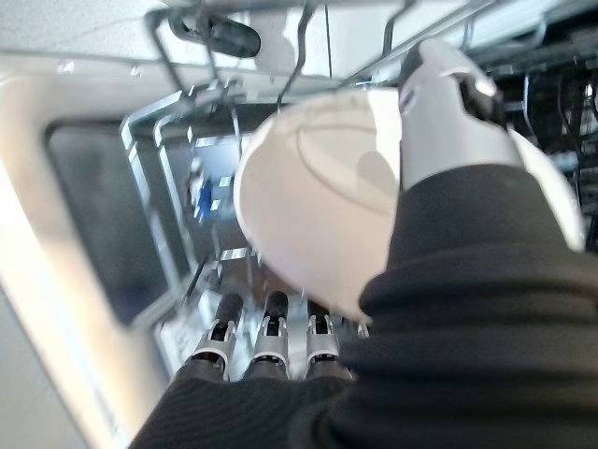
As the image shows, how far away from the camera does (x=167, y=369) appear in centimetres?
26.6

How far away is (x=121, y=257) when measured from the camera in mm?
224

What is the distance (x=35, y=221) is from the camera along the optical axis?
182 millimetres
